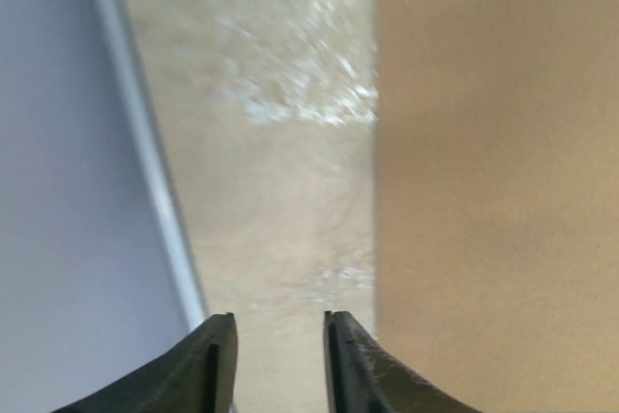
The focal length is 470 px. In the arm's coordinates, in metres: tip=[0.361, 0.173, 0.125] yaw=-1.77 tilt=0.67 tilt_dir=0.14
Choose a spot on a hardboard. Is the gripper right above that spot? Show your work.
Hardboard: at (570, 194)
Spot straight below the gripper: (339, 253)
Error right in the image ≈ 0.105 m
Error up in the image ≈ 0.034 m
Image right, in the arm's axes = (cos(yaw), sin(yaw)) = (cos(-1.77), sin(-1.77)) = (-0.198, -0.980)
Image up, in the arm's axes = (-sin(yaw), cos(yaw)) = (0.980, -0.198)
Move = error right × image right + error up × image up = 0.105 × (-0.198, -0.980) + 0.034 × (0.980, -0.198) = (0.013, -0.110) m
New position = tip + move = (0.361, 0.173) + (0.013, -0.110) = (0.374, 0.063) m
Length of the move = √(0.013² + (-0.110)²) = 0.111 m
Lined up (within 0.02 m)? 0.111 ≥ 0.02, so no
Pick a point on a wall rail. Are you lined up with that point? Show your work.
Wall rail: at (153, 172)
Spot straight below the gripper: (339, 253)
Error right in the image ≈ -0.112 m
Error up in the image ≈ 0.038 m
Image right, in the arm's axes = (cos(yaw), sin(yaw)) = (cos(-1.77), sin(-1.77)) = (-0.198, -0.980)
Image up, in the arm's axes = (-sin(yaw), cos(yaw)) = (0.980, -0.198)
Move = error right × image right + error up × image up = -0.112 × (-0.198, -0.980) + 0.038 × (0.980, -0.198) = (0.059, 0.102) m
New position = tip + move = (0.361, 0.173) + (0.059, 0.102) = (0.420, 0.275) m
Length of the move = √(0.059² + 0.102²) = 0.118 m
Lined up (within 0.02 m)? 0.118 ≥ 0.02, so no
